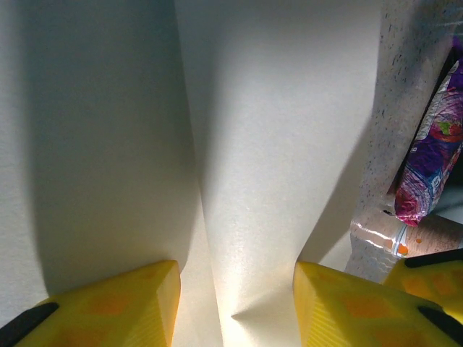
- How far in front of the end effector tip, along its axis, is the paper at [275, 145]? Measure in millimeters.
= 18
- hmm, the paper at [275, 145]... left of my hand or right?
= right
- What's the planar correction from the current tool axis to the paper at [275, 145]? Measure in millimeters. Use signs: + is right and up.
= 13, 39
